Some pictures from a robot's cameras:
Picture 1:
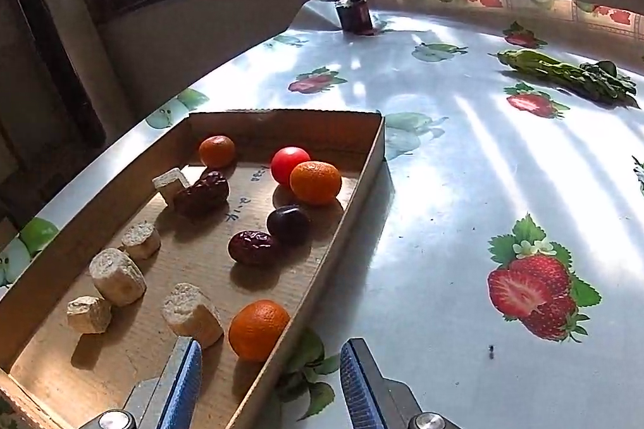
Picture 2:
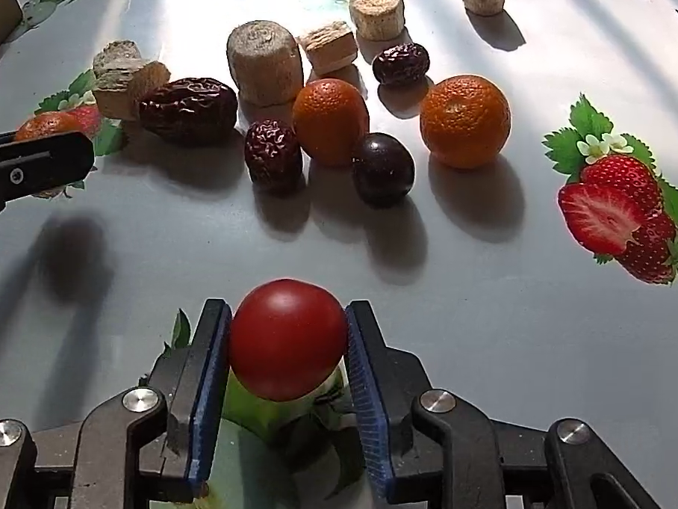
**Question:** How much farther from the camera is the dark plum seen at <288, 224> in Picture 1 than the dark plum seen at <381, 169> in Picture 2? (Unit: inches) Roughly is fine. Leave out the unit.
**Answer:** 4

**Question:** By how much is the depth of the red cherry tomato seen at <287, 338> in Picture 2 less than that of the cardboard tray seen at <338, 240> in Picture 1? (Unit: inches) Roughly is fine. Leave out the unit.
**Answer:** 4

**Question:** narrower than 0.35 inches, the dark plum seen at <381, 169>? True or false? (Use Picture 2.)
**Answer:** False.

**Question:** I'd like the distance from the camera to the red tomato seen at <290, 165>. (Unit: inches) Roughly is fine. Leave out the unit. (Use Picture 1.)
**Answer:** 11

